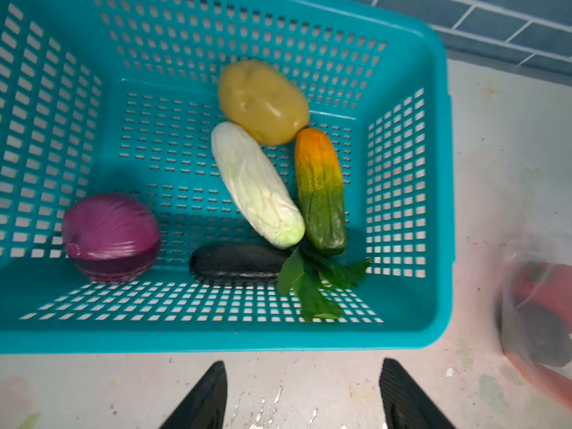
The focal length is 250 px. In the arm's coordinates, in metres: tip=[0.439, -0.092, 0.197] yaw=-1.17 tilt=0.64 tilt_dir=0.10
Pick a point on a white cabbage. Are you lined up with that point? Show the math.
White cabbage: pixel (257, 185)
Spot straight below the gripper: (273, 320)
Error right in the image ~ -0.012 m
Error up in the image ~ 0.107 m
Image right, in the arm's axes = (cos(yaw), sin(yaw)) = (cos(-1.17), sin(-1.17)) = (0.390, -0.921)
Image up, in the arm's axes = (-sin(yaw), cos(yaw)) = (0.921, 0.390)
Move = error right * image right + error up * image up = -0.012 * (0.390, -0.921) + 0.107 * (0.921, 0.390) = (0.094, 0.053) m
Goal = tip + move = (0.439, -0.092) + (0.094, 0.053) = (0.533, -0.039) m
Length of the move = sqrt(0.094**2 + 0.053**2) = 0.108 m
Lined up (within 0.02 m)? 0.108 >= 0.02, so no
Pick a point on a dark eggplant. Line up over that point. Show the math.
Dark eggplant: pixel (238, 263)
Spot straight below the gripper: (273, 320)
Error right in the image ~ -0.028 m
Error up in the image ~ 0.038 m
Image right, in the arm's axes = (cos(yaw), sin(yaw)) = (cos(-1.17), sin(-1.17)) = (0.390, -0.921)
Image up, in the arm's axes = (-sin(yaw), cos(yaw)) = (0.921, 0.390)
Move = error right * image right + error up * image up = -0.028 * (0.390, -0.921) + 0.038 * (0.921, 0.390) = (0.024, 0.041) m
Goal = tip + move = (0.439, -0.092) + (0.024, 0.041) = (0.463, -0.051) m
Length of the move = sqrt(0.024**2 + 0.041**2) = 0.048 m
Lined up already (within 0.02 m)? 0.048 >= 0.02, so no
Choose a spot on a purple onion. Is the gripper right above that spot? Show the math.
Purple onion: pixel (111, 238)
Spot straight below the gripper: (273, 320)
Error right in the image ~ -0.126 m
Error up in the image ~ 0.058 m
Image right, in the arm's axes = (cos(yaw), sin(yaw)) = (cos(-1.17), sin(-1.17)) = (0.390, -0.921)
Image up, in the arm's axes = (-sin(yaw), cos(yaw)) = (0.921, 0.390)
Move = error right * image right + error up * image up = -0.126 * (0.390, -0.921) + 0.058 * (0.921, 0.390) = (0.004, 0.139) m
Goal = tip + move = (0.439, -0.092) + (0.004, 0.139) = (0.443, 0.047) m
Length of the move = sqrt(0.004**2 + 0.139**2) = 0.139 m
Lined up (within 0.02 m)? 0.139 >= 0.02, so no
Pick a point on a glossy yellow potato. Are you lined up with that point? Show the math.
Glossy yellow potato: pixel (263, 99)
Spot straight below the gripper: (273, 320)
Error right in the image ~ -0.010 m
Error up in the image ~ 0.180 m
Image right, in the arm's axes = (cos(yaw), sin(yaw)) = (cos(-1.17), sin(-1.17)) = (0.390, -0.921)
Image up, in the arm's axes = (-sin(yaw), cos(yaw)) = (0.921, 0.390)
Move = error right * image right + error up * image up = -0.010 * (0.390, -0.921) + 0.180 * (0.921, 0.390) = (0.162, 0.079) m
Goal = tip + move = (0.439, -0.092) + (0.162, 0.079) = (0.601, -0.013) m
Length of the move = sqrt(0.162**2 + 0.079**2) = 0.180 m
Lined up (within 0.02 m)? 0.180 >= 0.02, so no
